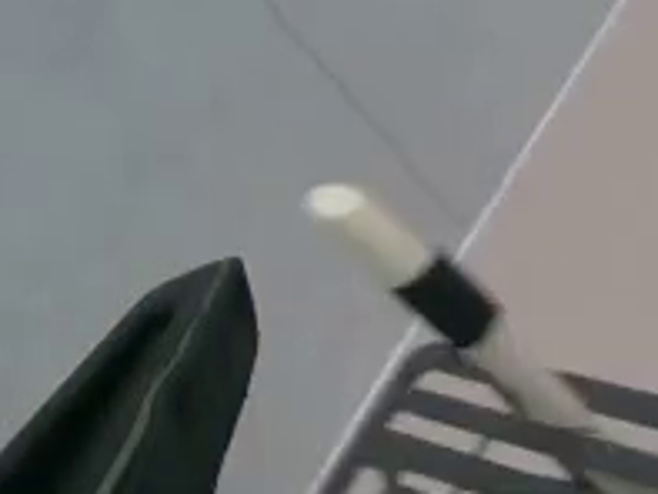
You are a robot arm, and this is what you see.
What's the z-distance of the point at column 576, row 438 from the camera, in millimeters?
~318 millimeters.

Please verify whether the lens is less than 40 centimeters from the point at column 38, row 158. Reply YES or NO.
NO.

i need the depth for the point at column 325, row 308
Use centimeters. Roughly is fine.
~75 centimeters.

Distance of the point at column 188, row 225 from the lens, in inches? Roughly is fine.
~27 inches.

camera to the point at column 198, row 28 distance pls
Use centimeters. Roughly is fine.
~70 centimeters.

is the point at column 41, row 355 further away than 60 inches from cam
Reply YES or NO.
NO.

